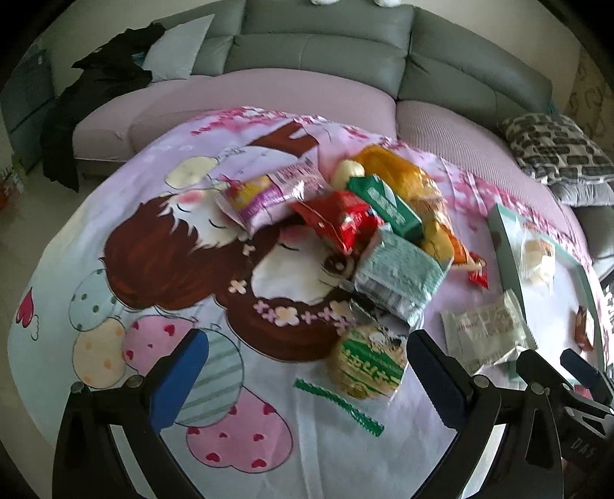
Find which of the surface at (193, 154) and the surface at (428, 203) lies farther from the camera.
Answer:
The surface at (193, 154) is the more distant one.
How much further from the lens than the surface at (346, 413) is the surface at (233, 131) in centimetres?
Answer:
Around 17cm, I think.
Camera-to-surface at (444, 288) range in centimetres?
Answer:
I'd say 19cm.
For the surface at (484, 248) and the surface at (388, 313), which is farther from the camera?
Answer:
The surface at (484, 248) is deeper.
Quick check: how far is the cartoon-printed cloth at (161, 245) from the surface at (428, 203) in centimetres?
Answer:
Estimated: 25cm.
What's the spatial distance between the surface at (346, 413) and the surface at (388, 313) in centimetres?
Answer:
It comes to 8cm.
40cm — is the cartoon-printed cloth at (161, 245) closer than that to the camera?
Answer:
yes
